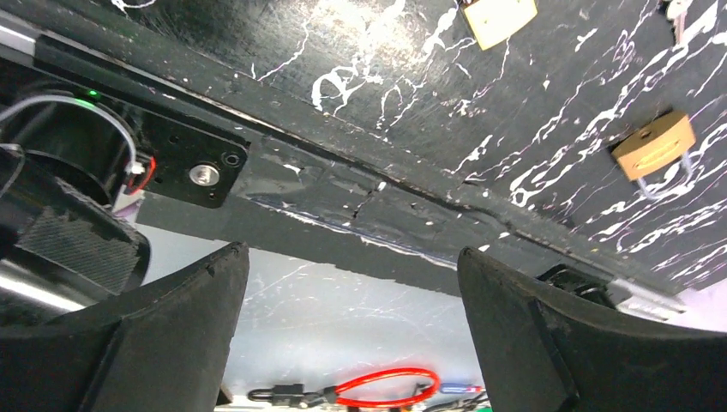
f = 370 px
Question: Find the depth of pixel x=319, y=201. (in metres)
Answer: Roughly 0.322 metres.

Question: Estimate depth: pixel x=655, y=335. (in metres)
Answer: Roughly 0.059 metres from the viewpoint.

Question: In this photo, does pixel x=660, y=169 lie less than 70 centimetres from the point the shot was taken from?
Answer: yes

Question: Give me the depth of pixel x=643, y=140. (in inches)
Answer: 12.2 inches or so.

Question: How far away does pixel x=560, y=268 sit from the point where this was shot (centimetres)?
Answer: About 48.3 centimetres from the camera.

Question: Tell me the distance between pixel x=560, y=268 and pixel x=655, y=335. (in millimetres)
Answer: I'd say 480 millimetres.

